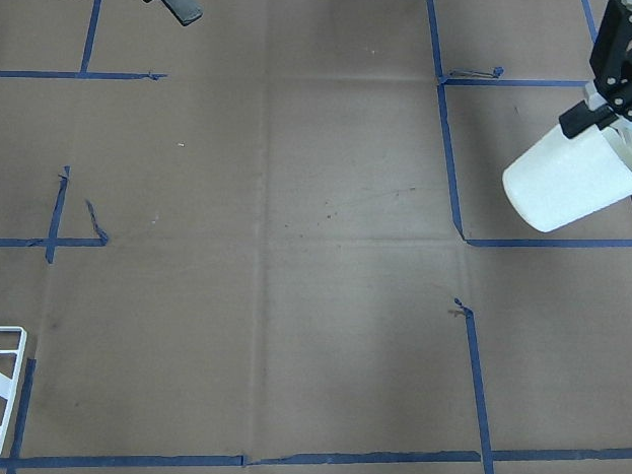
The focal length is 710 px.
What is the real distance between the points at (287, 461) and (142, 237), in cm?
30.5
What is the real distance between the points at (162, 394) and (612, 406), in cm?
49.1
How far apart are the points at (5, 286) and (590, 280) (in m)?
0.69
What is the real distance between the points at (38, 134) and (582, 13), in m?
0.79
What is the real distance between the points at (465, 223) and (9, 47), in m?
0.66
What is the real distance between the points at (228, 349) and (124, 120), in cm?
33.5
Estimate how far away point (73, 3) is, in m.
1.03
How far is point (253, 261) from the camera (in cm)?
84.0
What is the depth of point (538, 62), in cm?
100.3
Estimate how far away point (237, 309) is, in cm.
81.0
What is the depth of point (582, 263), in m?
0.86
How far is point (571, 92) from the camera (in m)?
0.98
